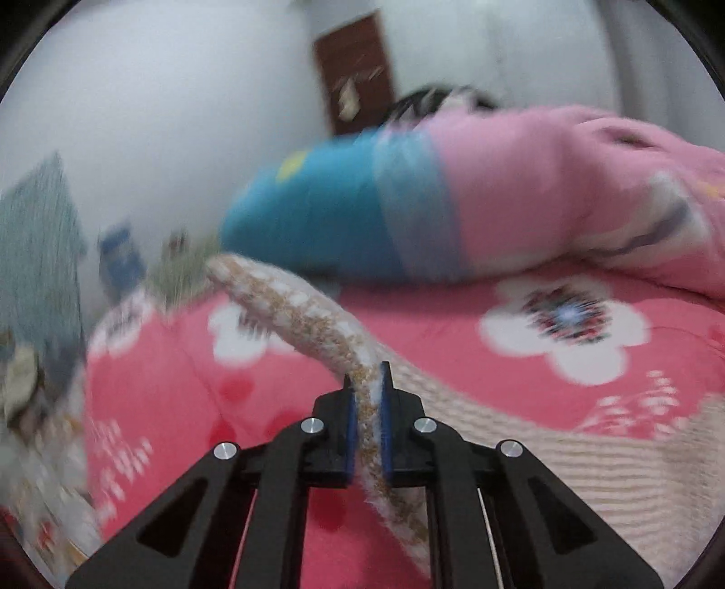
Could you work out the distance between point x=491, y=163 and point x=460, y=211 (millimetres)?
76

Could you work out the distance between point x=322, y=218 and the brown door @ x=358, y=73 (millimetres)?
2521

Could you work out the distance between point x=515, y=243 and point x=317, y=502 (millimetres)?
380

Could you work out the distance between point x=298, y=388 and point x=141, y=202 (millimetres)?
1875

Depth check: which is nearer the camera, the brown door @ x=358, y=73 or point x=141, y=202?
point x=141, y=202

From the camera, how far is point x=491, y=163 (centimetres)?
28

